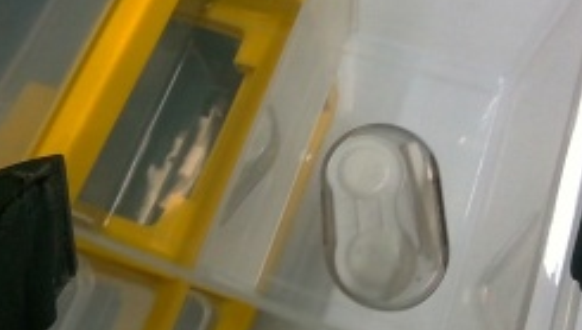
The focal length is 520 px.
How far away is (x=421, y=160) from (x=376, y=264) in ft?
0.13

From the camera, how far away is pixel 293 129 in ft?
0.65

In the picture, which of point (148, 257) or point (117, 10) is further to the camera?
point (148, 257)

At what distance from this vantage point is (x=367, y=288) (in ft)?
0.56

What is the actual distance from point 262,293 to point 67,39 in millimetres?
107

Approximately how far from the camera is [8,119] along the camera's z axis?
113 millimetres

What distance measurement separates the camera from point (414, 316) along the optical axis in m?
0.17

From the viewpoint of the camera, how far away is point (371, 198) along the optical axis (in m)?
0.18

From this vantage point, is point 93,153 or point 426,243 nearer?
point 93,153

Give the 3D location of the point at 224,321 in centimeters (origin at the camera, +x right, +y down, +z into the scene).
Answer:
(-3.6, 8.4, 27.8)

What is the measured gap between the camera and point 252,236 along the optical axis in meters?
0.19

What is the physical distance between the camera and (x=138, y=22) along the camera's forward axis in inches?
4.81

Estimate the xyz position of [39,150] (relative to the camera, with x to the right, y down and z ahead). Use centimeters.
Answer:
(-5.6, -0.3, 11.2)

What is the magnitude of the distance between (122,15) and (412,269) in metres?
0.12

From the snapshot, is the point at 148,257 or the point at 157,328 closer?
the point at 148,257

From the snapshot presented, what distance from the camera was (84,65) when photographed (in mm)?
118

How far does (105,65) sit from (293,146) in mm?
93

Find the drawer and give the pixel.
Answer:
(485, 53)

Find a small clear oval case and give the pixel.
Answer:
(383, 219)
